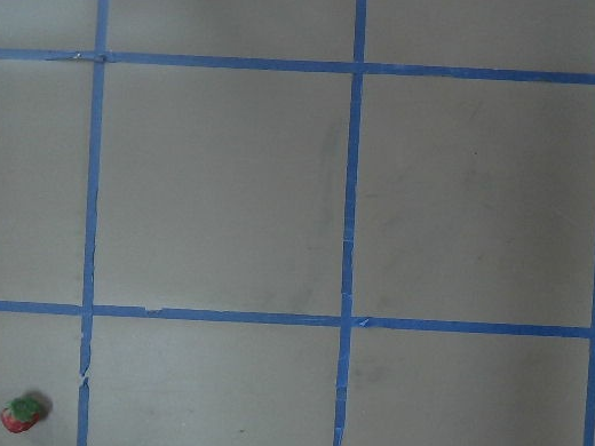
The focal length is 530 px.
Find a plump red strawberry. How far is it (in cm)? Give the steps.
Pixel: (23, 413)
Endpoints: (11, 401), (31, 426)
Size in the image = sqrt((31 - 11)^2 + (426 - 401)^2) = 32 px
True size: about 2.9 cm
Depth = focal length * true size / size in the image = 530 * 2.9 / 32 = 48.0 cm
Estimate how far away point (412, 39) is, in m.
0.496
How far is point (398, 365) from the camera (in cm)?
50.4
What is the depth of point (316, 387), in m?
0.504
